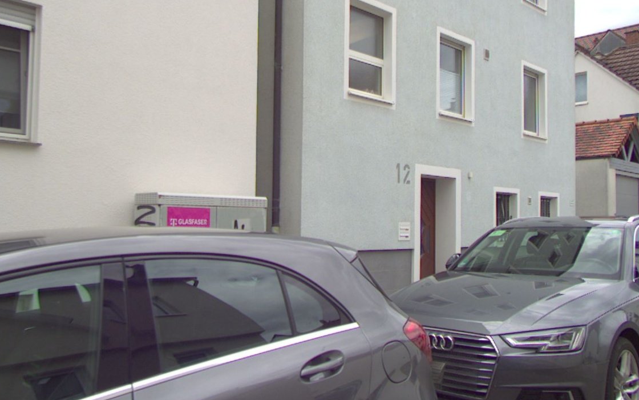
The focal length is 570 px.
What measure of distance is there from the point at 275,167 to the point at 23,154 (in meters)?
3.55

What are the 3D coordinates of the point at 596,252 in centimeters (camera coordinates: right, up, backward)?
(305, -56, -671)

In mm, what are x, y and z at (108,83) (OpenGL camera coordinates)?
(-2173, 1154, -5600)

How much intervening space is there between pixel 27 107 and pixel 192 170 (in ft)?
6.13

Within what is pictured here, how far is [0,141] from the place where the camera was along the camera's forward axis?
190 inches

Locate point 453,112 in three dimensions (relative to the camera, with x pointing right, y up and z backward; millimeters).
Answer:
(2290, 1469, -10105)

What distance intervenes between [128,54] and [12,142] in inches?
59.5

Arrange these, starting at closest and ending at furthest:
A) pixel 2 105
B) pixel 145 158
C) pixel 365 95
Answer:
pixel 2 105 < pixel 145 158 < pixel 365 95

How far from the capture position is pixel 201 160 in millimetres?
6428

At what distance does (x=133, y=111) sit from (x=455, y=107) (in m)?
6.56

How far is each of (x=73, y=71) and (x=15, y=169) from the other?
1103mm

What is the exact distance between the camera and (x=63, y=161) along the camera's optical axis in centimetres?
525

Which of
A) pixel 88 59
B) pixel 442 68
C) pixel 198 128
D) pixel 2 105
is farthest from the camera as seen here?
pixel 442 68

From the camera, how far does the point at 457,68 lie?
10951mm

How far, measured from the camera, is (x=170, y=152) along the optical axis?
20.1 ft

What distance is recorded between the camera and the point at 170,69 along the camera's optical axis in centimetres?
615

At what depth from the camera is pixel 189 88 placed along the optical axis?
6.33 metres

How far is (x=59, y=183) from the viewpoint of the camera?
17.2ft

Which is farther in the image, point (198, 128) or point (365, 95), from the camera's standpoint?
point (365, 95)

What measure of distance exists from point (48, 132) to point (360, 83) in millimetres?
6129

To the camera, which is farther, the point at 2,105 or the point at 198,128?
the point at 198,128

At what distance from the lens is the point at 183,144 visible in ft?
20.5

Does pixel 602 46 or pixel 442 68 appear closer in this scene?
pixel 442 68
